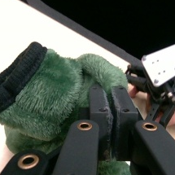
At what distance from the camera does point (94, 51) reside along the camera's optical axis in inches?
17.10

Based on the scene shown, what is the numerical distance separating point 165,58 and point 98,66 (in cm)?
15.4

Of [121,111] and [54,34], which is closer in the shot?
[121,111]

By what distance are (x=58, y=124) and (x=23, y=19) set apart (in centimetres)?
38.2

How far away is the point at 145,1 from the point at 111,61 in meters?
0.622

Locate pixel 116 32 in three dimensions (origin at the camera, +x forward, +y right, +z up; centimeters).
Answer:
(106.9, 17.8, 33.6)

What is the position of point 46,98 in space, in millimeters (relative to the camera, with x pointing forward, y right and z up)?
(105, -24, -6)

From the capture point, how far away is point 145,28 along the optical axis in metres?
0.969

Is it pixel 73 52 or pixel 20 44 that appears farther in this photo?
pixel 73 52

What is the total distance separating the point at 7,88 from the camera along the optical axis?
97 mm

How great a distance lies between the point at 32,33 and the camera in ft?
1.314

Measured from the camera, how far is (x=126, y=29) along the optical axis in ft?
3.369

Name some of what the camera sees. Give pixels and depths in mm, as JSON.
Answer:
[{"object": "garment", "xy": [52, 95], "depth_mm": 107}]

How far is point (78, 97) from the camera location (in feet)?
0.387

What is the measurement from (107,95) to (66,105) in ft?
0.085

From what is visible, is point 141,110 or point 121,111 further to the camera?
point 141,110

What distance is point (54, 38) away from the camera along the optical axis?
41.5cm

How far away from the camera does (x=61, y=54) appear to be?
388 mm
